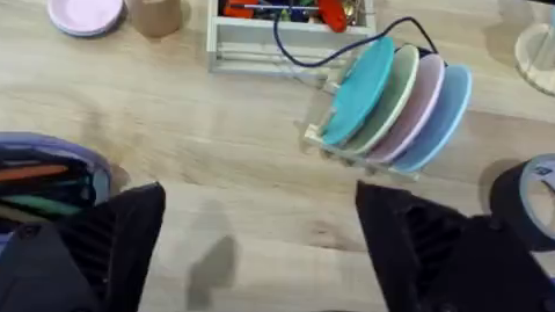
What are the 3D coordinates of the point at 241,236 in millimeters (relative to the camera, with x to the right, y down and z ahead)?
(-36, 79, 415)

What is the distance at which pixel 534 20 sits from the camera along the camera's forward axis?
56.9cm

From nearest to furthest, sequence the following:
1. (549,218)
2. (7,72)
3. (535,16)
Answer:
(7,72) → (549,218) → (535,16)

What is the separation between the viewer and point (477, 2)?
0.565 metres

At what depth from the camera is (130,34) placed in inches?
18.65

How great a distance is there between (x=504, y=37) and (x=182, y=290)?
1.616 ft

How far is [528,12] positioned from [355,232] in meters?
0.391

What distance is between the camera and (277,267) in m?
0.409

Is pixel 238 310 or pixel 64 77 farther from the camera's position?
pixel 64 77

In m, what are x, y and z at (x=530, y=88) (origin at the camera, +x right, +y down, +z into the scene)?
(0.305, -0.082, 0.529)

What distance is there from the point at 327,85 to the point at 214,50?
13.0 cm

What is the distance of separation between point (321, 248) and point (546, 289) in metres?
0.310

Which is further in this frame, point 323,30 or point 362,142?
point 323,30

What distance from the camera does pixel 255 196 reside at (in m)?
0.430

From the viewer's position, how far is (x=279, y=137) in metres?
0.457

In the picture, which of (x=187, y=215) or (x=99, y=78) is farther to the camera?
(x=99, y=78)

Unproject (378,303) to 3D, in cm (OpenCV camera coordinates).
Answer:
(9.7, 14.2, 41.2)

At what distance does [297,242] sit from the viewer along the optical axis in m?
0.420

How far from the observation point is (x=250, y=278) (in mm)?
402

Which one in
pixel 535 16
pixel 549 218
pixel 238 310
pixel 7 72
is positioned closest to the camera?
pixel 238 310

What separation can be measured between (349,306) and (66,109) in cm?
34.7

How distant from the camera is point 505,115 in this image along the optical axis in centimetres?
51.1

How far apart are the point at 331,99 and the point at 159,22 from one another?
207 mm
